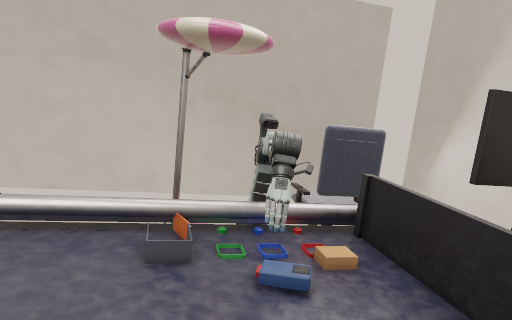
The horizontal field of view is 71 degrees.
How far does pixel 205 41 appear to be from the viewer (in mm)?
1630

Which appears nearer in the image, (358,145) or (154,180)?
(358,145)

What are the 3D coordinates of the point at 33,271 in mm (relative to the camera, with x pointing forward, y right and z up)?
(984, -609, -305)

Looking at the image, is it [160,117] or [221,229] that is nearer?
[221,229]

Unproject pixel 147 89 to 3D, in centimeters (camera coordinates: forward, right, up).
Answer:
(475.0, -143.2, 93.1)

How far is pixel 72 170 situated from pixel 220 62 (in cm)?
242.4

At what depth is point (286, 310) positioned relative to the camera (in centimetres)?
93.2

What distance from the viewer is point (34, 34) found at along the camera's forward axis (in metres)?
4.31

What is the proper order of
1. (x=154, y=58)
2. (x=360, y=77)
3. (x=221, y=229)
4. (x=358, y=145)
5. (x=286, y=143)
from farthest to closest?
(x=360, y=77), (x=154, y=58), (x=358, y=145), (x=221, y=229), (x=286, y=143)

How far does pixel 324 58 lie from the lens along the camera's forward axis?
5.28 metres

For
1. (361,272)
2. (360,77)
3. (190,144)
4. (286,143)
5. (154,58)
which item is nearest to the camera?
(286,143)

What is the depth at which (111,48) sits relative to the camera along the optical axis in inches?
179.13

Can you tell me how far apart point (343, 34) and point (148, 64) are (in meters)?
2.82

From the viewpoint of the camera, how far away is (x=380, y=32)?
5.43 metres

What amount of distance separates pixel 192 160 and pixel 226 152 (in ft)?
1.63

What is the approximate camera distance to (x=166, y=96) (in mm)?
4827

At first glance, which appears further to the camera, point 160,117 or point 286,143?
point 160,117

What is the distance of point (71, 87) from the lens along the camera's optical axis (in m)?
4.52

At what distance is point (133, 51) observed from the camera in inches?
181.91

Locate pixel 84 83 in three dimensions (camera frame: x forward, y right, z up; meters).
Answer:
(4.548, -2.168, 0.967)

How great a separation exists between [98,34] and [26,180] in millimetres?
2068

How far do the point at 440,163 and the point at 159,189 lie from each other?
3.56 metres

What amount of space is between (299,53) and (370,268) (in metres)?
4.38
